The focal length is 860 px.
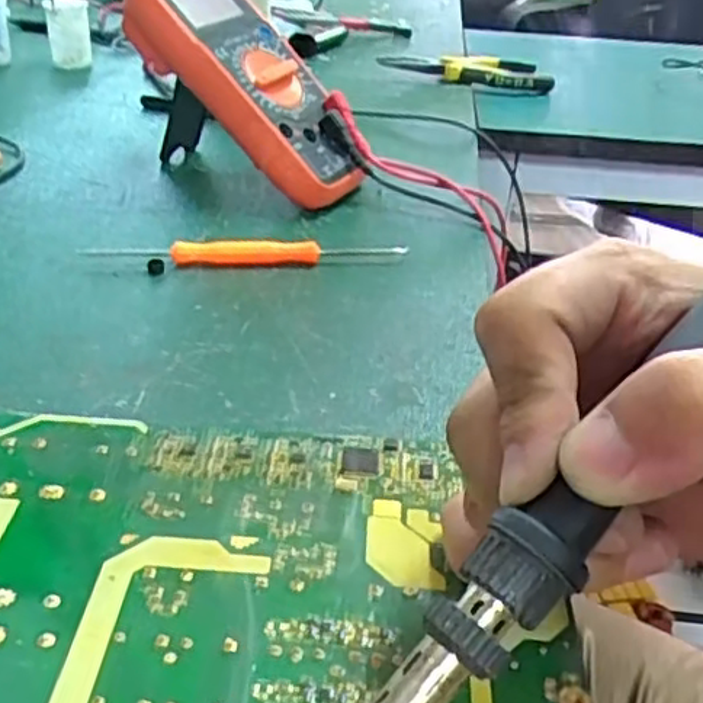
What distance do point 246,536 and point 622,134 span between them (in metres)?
0.581

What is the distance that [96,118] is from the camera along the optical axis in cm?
65.4

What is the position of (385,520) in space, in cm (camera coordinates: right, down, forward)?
(1.0, 5.1, 25.6)

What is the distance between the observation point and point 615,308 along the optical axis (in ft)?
0.652

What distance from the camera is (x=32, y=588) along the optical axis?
227 mm

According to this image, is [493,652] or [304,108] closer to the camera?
[493,652]

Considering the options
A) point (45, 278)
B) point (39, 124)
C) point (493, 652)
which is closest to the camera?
point (493, 652)

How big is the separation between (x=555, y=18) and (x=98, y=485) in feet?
5.423

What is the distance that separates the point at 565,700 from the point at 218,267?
307 mm

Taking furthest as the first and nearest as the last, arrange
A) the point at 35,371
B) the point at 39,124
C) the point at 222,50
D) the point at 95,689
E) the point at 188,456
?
the point at 39,124
the point at 222,50
the point at 35,371
the point at 188,456
the point at 95,689

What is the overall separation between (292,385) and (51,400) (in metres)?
0.102

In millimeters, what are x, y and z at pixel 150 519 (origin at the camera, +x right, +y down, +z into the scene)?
(-60, 50, 251)

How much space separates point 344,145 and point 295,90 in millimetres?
45

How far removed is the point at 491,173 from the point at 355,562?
482 mm

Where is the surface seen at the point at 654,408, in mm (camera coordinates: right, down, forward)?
(59, 11, 167)

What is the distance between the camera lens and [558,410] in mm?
183

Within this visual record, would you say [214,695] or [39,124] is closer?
[214,695]

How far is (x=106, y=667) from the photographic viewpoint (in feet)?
0.680

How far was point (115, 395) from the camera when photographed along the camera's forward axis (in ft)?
1.179

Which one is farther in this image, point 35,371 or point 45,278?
point 45,278

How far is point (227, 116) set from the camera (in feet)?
1.697

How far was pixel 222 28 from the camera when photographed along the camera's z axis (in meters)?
0.516

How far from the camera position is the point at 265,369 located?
38.0 cm
